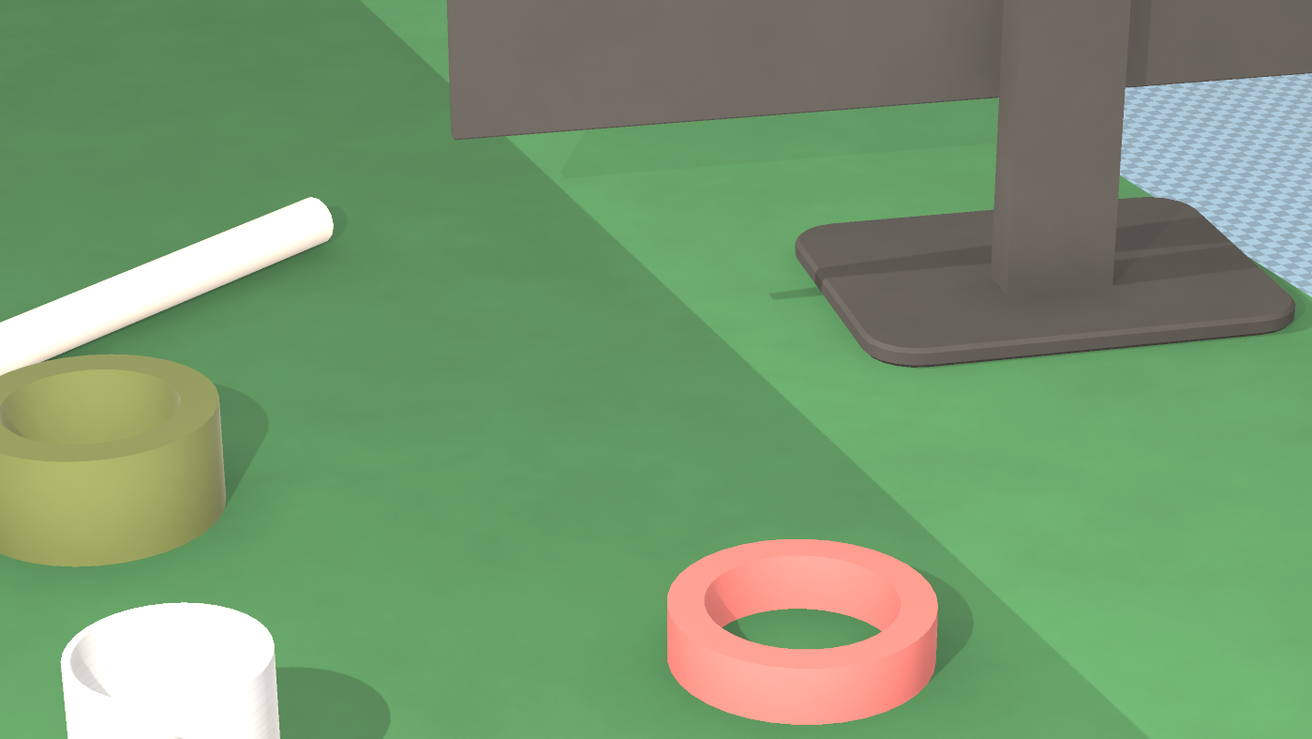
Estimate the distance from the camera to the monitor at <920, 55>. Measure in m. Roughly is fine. 1.4
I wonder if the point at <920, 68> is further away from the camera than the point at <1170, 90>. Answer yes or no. No.
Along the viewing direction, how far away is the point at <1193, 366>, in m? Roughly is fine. 1.4
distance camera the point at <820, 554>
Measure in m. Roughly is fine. 1.2
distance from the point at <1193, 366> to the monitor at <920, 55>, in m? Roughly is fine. 0.2
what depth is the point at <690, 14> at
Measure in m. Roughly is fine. 1.4
